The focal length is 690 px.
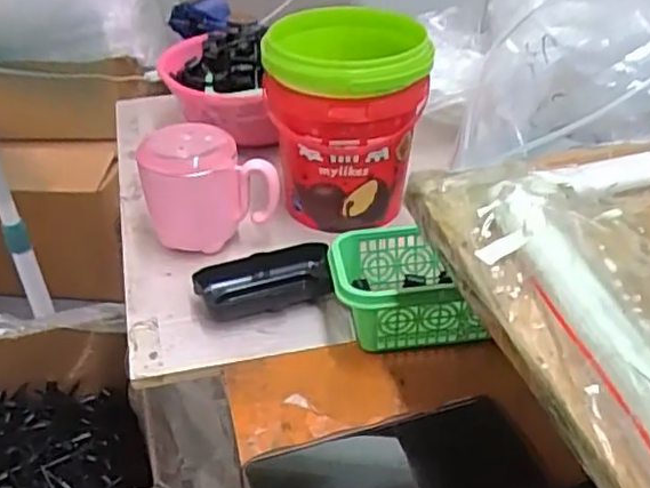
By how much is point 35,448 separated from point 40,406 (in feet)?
0.324

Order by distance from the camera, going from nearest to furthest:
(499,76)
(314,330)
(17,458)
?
(314,330)
(499,76)
(17,458)

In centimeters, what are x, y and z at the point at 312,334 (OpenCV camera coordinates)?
(-0.9, 6.7, 50.8)

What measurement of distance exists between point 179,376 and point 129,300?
0.094 metres

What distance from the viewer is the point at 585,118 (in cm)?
45.4

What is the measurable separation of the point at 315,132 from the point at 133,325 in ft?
0.675

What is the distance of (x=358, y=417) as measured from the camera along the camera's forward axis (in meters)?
0.432

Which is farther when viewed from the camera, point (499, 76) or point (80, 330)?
point (80, 330)

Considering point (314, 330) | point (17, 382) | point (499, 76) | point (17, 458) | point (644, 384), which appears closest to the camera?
point (644, 384)

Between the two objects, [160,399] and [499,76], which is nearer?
[499,76]

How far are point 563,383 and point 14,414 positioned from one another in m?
0.815

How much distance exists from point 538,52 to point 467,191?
0.290m

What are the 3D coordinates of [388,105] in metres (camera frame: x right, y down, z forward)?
(0.049, -0.104, 0.550)

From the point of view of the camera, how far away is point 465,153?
0.513m

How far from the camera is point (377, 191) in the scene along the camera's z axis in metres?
0.597

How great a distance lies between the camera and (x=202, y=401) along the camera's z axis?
2.729ft

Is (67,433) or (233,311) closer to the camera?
(233,311)

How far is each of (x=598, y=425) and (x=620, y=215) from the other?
149 mm

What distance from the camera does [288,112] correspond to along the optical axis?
0.552 meters

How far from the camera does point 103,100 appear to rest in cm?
126.4

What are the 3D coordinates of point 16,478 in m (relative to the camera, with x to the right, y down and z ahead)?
(-0.376, 0.285, 0.814)

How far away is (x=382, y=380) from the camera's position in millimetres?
464

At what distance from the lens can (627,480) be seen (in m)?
0.237
